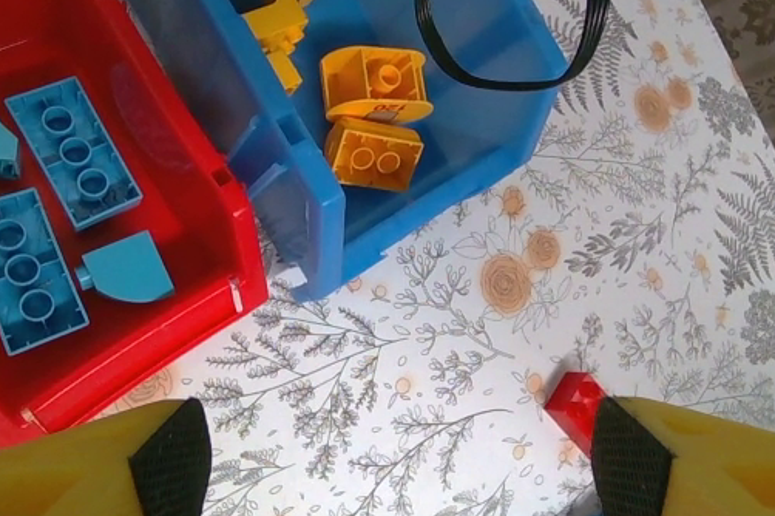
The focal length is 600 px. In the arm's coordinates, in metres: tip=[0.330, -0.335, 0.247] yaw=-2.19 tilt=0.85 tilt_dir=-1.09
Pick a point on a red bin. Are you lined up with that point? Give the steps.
Red bin: pixel (186, 243)
Spot straight below the gripper: (183, 397)
Gap right in the image: about -0.006 m
Gap up in the image: about 0.073 m
Image right, in the arm's axes = (cos(yaw), sin(yaw)) = (cos(-2.19), sin(-2.19)) = (-0.580, -0.814)
Image up, in the arm's axes = (-sin(yaw), cos(yaw)) = (0.814, -0.580)
Move = gap right * image right + gap up * image up = -0.006 * (-0.580, -0.814) + 0.073 * (0.814, -0.580) = (0.063, -0.037) m
Goal = tip + move = (0.330, -0.335) + (0.063, -0.037) = (0.393, -0.372) m
Length of the move = sqrt(0.063^2 + (-0.037)^2) = 0.073 m
Lined up (within 0.02 m)? 0.073 >= 0.02, so no
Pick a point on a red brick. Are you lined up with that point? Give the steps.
Red brick: pixel (570, 402)
Spot straight below the gripper: (183, 397)
Gap right in the image: about 0.227 m
Gap up in the image: about -0.008 m
Image right, in the arm's axes = (cos(yaw), sin(yaw)) = (cos(-2.19), sin(-2.19)) = (-0.580, -0.814)
Image up, in the arm's axes = (-sin(yaw), cos(yaw)) = (0.814, -0.580)
Move = gap right * image right + gap up * image up = 0.227 * (-0.580, -0.814) + (-0.008) * (0.814, -0.580) = (-0.138, -0.180) m
Goal = tip + move = (0.330, -0.335) + (-0.138, -0.180) = (0.192, -0.515) m
Length of the move = sqrt((-0.138)^2 + (-0.180)^2) = 0.227 m
Lined up (within 0.02 m)? 0.227 >= 0.02, so no
